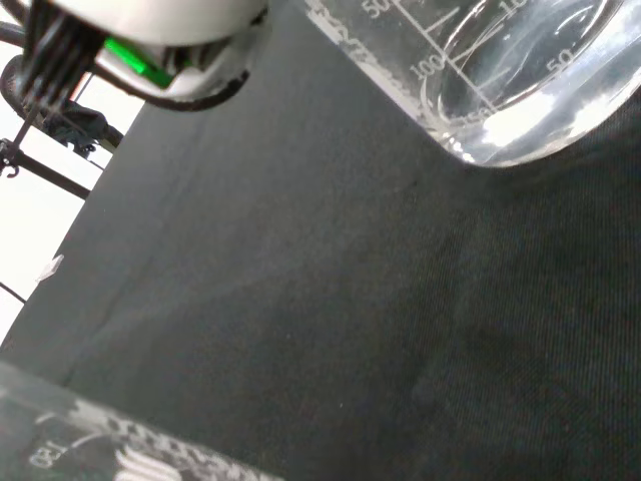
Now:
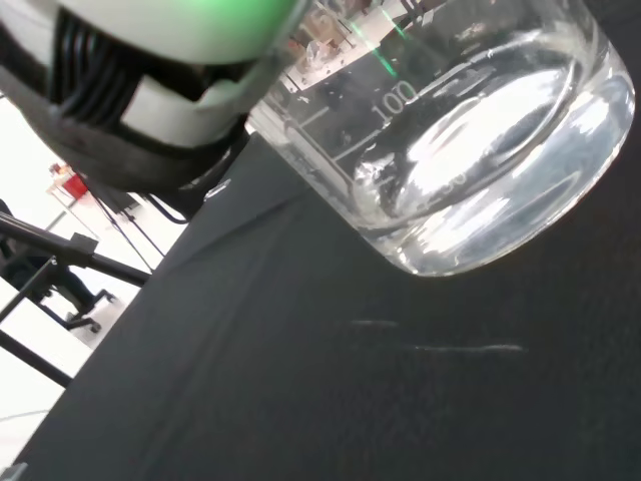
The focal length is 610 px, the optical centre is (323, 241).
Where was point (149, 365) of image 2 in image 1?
[161, 144]
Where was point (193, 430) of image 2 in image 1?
[201, 180]
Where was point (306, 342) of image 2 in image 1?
[307, 65]
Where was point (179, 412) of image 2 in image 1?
[188, 170]
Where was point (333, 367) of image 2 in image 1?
[334, 75]
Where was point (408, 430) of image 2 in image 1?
hidden
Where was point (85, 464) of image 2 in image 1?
[109, 239]
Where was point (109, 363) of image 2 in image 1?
[127, 156]
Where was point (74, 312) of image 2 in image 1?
hidden
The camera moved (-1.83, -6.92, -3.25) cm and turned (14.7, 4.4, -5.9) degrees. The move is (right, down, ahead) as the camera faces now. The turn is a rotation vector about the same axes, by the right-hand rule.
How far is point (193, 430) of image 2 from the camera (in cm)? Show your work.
In image 1: (201, 180)
Lens distortion: small
Corrected for the turn = (201, 180) rotated by (-14.7, -4.4, 5.9) degrees = (149, 323)
Shift in y = 323 - 430 = -107 px
Pixels from centre = 323 - 241 = 82 px
Depth = (focal length · move down - pixels from centre · move ahead) / shift = (610 · (-6.92) - 82 · (-3.25)) / (-107) = (-4221.2 - (-266.5)) / (-107) = -3954.7 / (-107) = 37.0 cm
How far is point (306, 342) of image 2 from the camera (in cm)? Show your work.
In image 1: (307, 65)
Lens distortion: small
Corrected for the turn = (307, 65) rotated by (-14.7, -4.4, 5.9) degrees = (271, 223)
Shift in y = 223 - 342 = -119 px
Pixels from centre = 223 - 241 = -18 px
Depth = (focal length · move down - pixels from centre · move ahead) / shift = (610 · (-6.92) - (-18) · (-3.25)) / (-119) = (-4221.2 - 58.5) / (-119) = -4279.7 / (-119) = 36.0 cm
